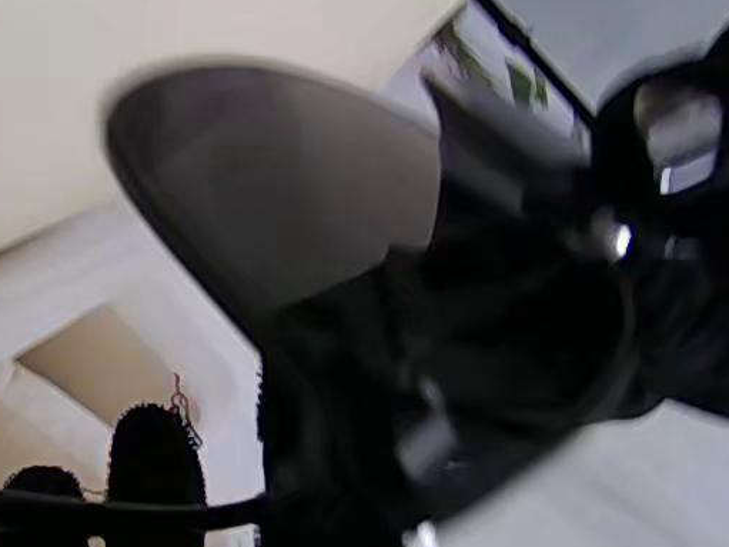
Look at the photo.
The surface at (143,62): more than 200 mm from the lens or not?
Yes

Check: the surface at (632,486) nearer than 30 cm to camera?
No

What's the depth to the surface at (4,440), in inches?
It's roughly 17.6 in from the lens.

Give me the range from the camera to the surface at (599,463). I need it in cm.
About 74.5 cm.

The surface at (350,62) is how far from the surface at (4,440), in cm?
Around 46.6 cm.

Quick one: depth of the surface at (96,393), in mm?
Looks like 516 mm.

